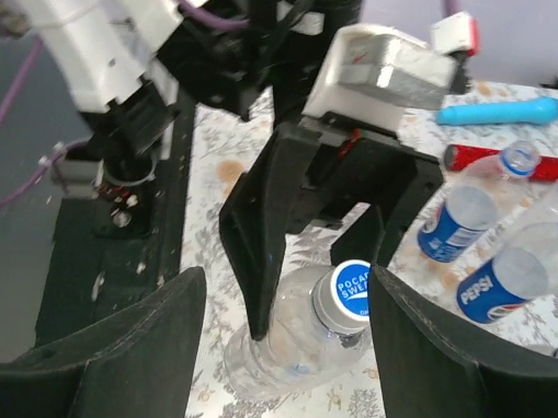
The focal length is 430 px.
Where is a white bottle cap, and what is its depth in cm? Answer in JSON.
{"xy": [340, 297], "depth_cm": 18.8}
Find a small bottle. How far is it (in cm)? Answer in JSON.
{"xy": [489, 188], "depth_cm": 40.2}
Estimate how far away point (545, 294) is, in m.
0.391
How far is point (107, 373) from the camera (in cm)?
7.0
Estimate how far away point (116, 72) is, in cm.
42.7
